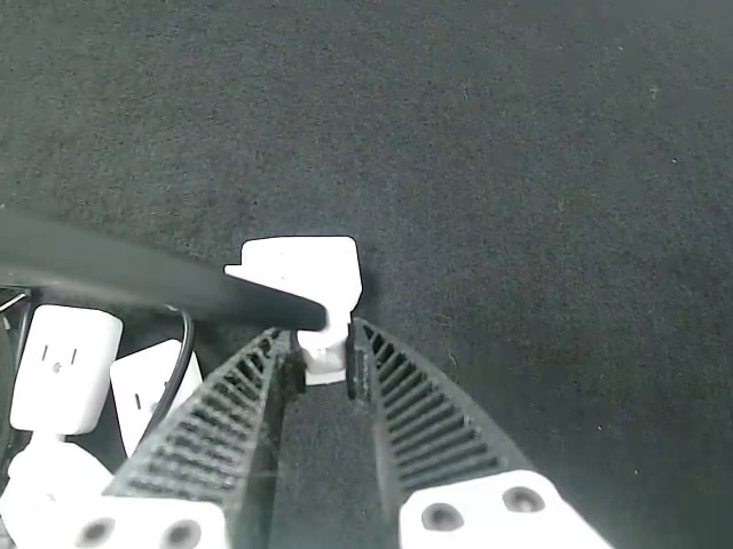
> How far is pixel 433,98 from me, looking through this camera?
Approx. 278mm.
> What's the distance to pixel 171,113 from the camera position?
Approx. 281mm.
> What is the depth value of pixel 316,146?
Approx. 268mm.
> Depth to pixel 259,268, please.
Approx. 205mm.
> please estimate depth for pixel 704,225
Approx. 239mm.
